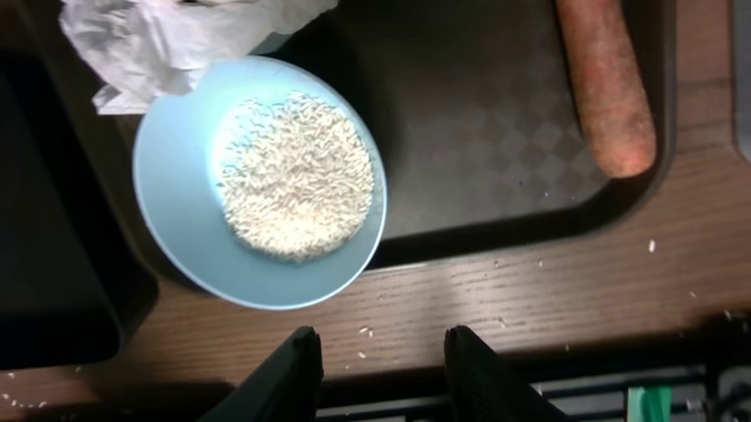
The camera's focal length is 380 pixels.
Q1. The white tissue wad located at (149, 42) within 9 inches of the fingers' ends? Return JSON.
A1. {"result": true}

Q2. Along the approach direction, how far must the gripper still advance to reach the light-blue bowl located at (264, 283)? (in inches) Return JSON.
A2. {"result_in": 3.7}

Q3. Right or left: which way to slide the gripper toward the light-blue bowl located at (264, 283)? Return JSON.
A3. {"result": "left"}

